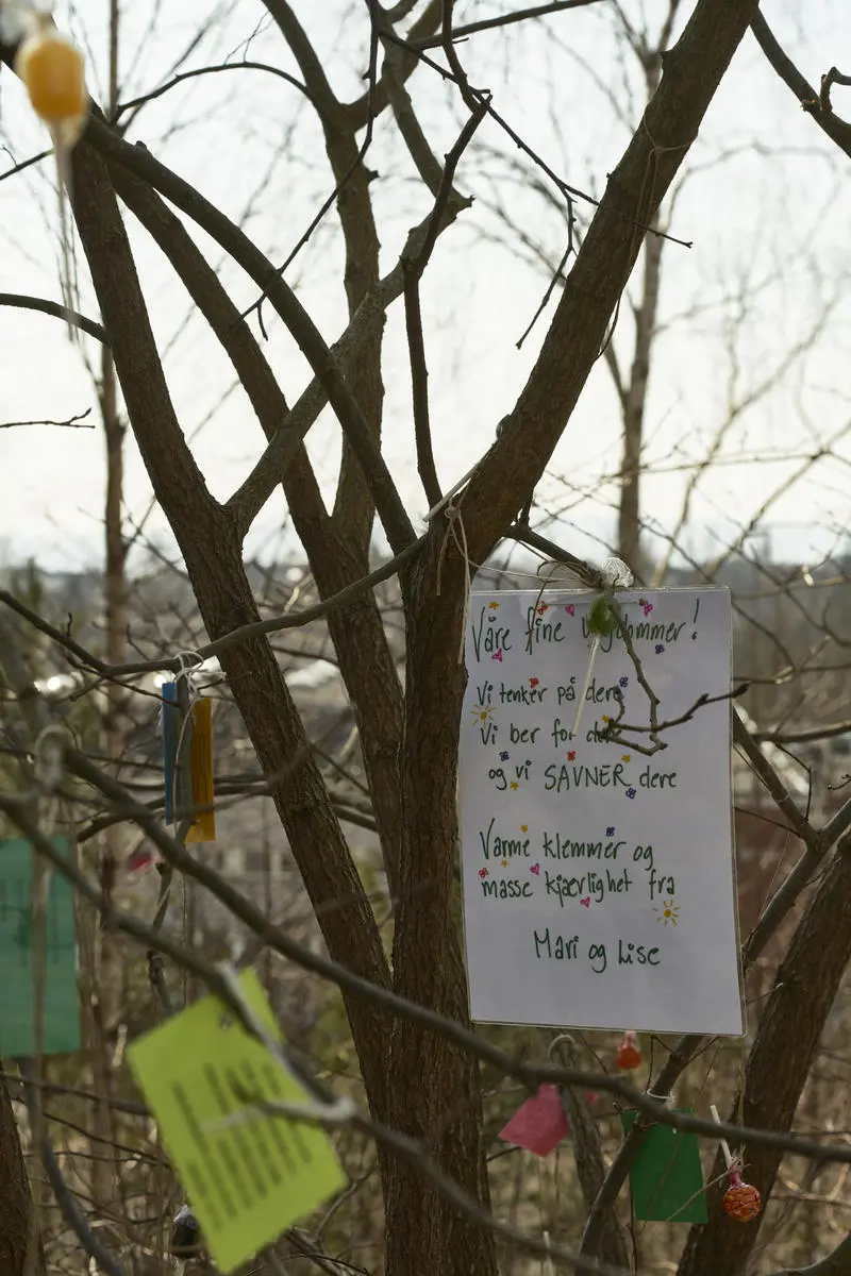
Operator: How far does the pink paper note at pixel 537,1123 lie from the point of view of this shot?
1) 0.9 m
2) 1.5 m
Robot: 2) 1.5 m
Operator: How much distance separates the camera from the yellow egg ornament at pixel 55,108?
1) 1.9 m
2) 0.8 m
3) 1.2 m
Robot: 2) 0.8 m
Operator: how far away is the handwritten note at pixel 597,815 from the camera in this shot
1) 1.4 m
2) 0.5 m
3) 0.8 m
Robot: 1) 1.4 m
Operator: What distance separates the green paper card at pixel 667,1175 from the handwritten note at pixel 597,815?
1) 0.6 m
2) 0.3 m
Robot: 2) 0.3 m
